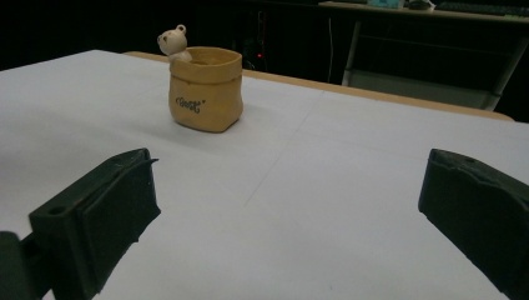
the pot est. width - 7.6 centimeters
